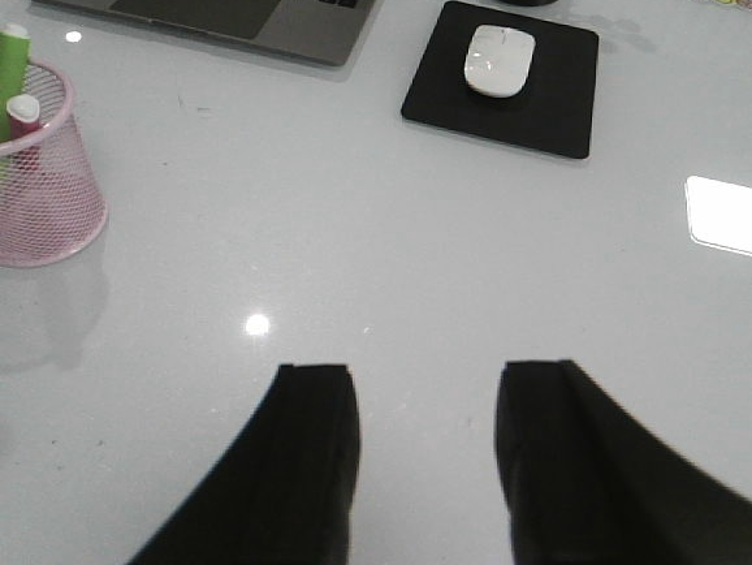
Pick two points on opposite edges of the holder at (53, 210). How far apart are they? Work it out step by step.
Actual size ≈ 12.0 cm
Edge pixels: (53, 68), (53, 262)
Apparent size = 262 - 68 = 194 px
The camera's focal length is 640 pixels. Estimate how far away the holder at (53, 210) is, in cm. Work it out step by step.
Depth = focal length * actual size / apparent size = 640 * 12.0 / 194 = 39.6 cm
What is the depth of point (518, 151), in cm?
53.6
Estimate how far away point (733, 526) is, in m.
0.068
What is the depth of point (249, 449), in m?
0.084
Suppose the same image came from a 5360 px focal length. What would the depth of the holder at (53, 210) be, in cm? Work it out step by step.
Depth = focal length * actual size / apparent size = 5360 * 12.0 / 194 = 331.5 cm
